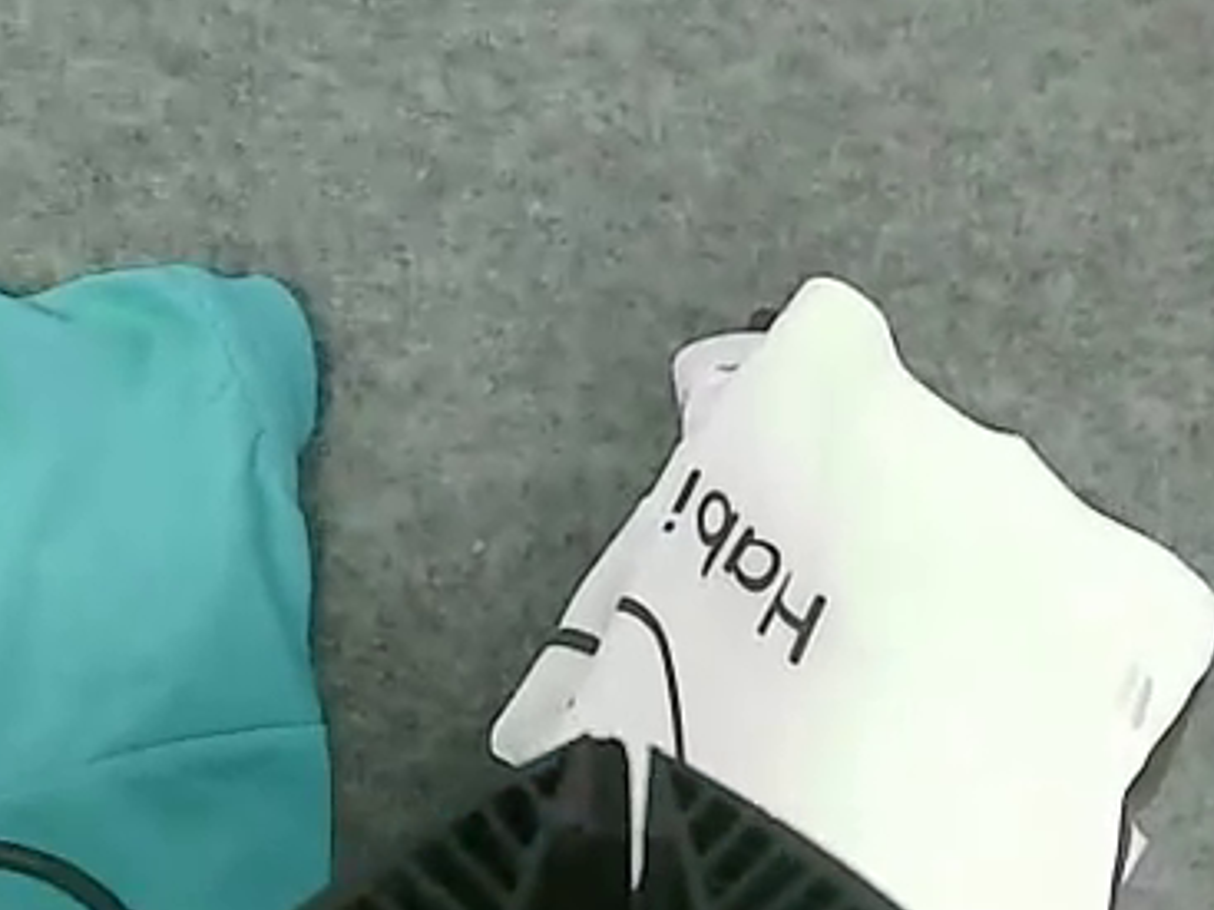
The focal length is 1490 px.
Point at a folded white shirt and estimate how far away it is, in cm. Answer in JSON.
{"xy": [931, 640], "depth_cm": 35.7}
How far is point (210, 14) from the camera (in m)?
0.400
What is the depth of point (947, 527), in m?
0.369
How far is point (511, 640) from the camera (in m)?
0.366
